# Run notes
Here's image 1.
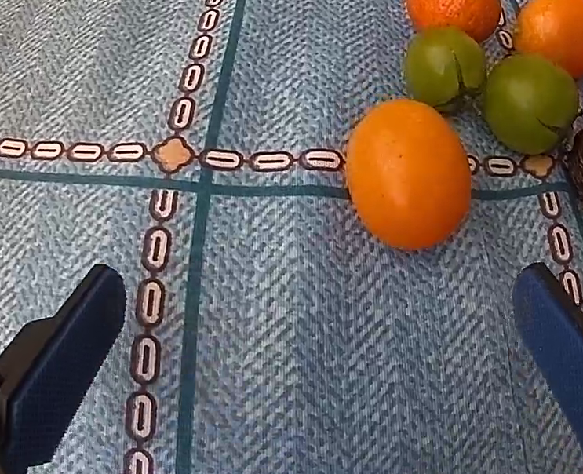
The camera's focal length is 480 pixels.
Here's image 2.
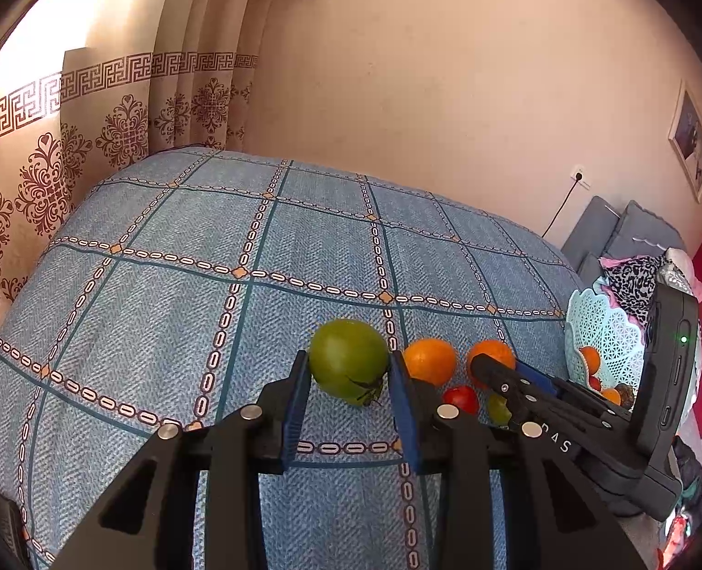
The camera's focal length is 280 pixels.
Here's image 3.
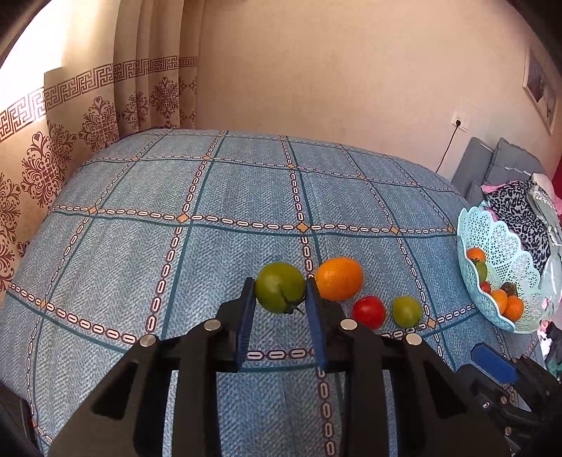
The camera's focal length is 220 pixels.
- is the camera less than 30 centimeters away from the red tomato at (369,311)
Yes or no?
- Yes.
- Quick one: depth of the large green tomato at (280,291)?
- 11.2 centimeters.
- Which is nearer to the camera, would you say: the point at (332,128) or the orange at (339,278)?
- The orange at (339,278).
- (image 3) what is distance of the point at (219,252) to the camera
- 19.4 centimeters.
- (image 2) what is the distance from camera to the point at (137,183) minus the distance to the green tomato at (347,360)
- 16.3 centimeters.
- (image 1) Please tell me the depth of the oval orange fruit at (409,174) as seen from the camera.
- 12.4 centimeters.
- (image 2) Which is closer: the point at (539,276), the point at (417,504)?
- The point at (417,504).
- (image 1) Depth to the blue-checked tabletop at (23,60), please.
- 17.2 centimeters.
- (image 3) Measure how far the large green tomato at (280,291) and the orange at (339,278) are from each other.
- 6.9 centimeters.
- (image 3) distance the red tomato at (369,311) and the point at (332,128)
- 107.9 centimeters.
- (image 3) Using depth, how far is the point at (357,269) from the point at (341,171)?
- 23.4 centimeters.
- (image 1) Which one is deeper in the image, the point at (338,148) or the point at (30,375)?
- The point at (338,148).
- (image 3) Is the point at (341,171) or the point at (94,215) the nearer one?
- The point at (94,215).
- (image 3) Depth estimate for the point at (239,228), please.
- 22.0 centimeters.
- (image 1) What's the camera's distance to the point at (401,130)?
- 12.8 centimeters.
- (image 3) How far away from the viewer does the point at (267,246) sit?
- 21.1 centimeters.
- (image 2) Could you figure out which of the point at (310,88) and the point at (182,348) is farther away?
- The point at (310,88).
